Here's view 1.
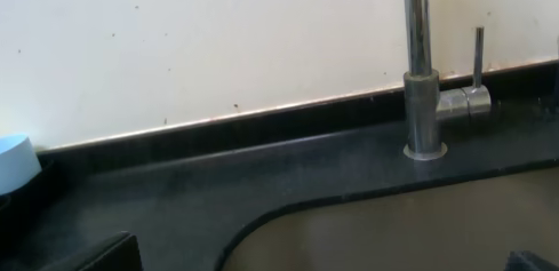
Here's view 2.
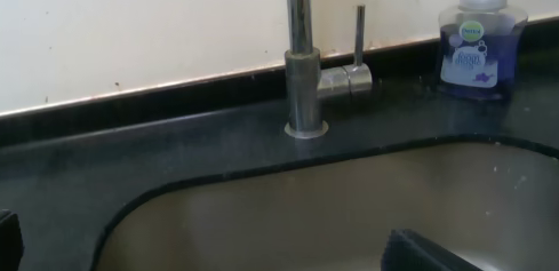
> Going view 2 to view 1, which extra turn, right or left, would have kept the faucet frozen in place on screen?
Right.
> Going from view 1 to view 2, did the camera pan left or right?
Right.
